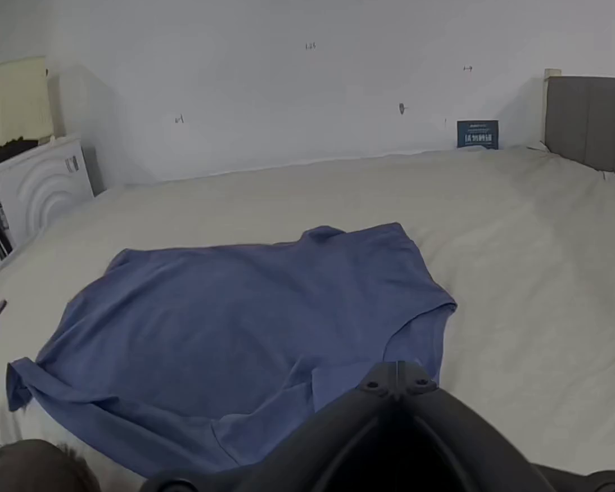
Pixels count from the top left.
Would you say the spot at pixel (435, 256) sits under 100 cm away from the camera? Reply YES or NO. YES.
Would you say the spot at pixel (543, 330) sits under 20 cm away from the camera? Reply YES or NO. NO.
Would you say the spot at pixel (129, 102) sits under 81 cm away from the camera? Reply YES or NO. NO.
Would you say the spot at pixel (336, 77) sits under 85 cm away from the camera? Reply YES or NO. NO.
